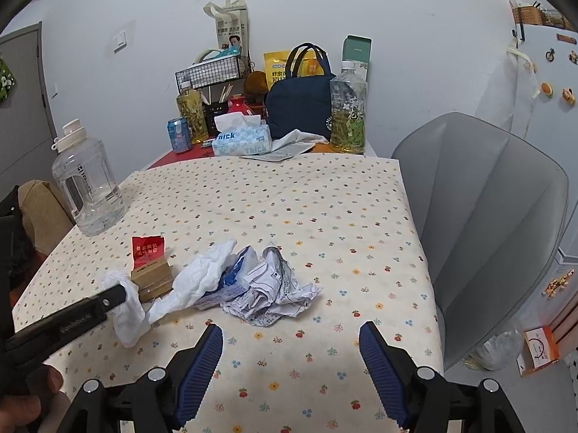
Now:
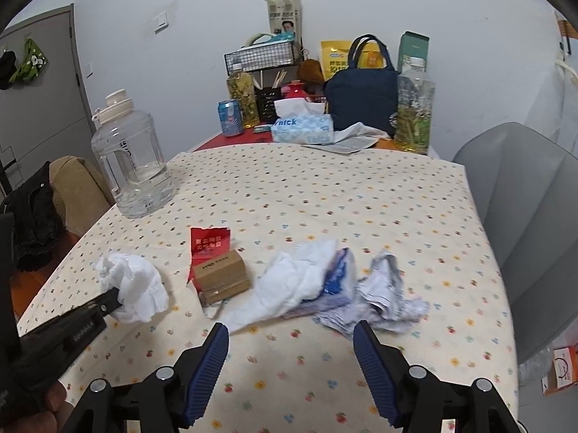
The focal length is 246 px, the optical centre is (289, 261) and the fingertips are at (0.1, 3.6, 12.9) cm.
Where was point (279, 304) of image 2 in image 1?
[188, 296]
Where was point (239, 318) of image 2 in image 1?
[160, 309]
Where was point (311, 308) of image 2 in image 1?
[217, 299]
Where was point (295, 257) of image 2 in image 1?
[203, 257]
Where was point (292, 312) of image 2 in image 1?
[203, 303]
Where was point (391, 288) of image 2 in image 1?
[276, 276]
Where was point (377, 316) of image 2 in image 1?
[267, 302]
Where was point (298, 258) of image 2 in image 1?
[204, 257]
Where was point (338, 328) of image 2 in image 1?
[240, 314]
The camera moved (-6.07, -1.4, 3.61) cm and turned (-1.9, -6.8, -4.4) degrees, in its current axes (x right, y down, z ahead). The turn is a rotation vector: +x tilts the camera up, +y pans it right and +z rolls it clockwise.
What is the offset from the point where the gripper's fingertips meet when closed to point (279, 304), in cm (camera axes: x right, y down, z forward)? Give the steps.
Match in image 1: (188, 296)
Lens distortion: too large to triangulate
Estimated depth ~ 17.9 cm
Right of the camera = (x - centre x) * depth / focal length = (279 - 289) * 17.9 / 246 = -0.7 cm
Down from the camera = (y - centre y) * depth / focal length = (304 - 261) * 17.9 / 246 = 3.1 cm
Offset = (right, down, depth) - fingertips = (-0.7, 3.1, 17.9) - (0.1, 3.6, 12.9) = (-0.8, -0.5, 5.0) cm
Between the fingers? no
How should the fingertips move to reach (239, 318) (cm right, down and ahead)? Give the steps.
Match in image 1: (160, 309)
Lens distortion: too large to triangulate
Estimated depth ~ 19.4 cm
Right of the camera ~ -4.1 cm
Down from the camera ~ 4.7 cm
Offset = (right, down, depth) - fingertips = (-4.1, 4.7, 19.4) - (0.1, 3.6, 12.9) = (-4.2, 1.1, 6.5) cm
Between the fingers? no
